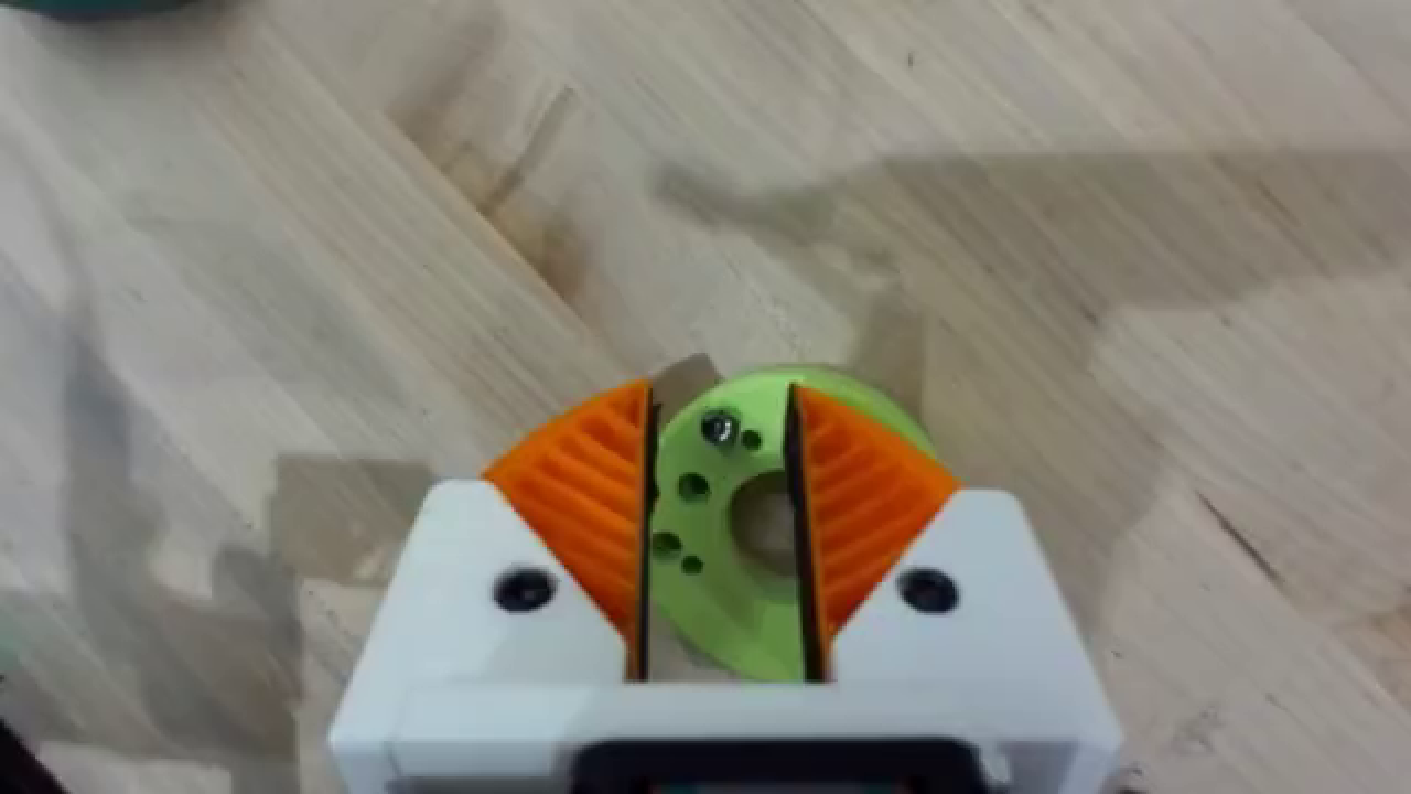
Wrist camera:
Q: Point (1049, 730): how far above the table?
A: 15.1 centimetres
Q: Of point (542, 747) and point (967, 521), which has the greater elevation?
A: point (542, 747)
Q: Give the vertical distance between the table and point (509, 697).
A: 15.9 centimetres
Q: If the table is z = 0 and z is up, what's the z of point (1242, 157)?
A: 0.0 centimetres
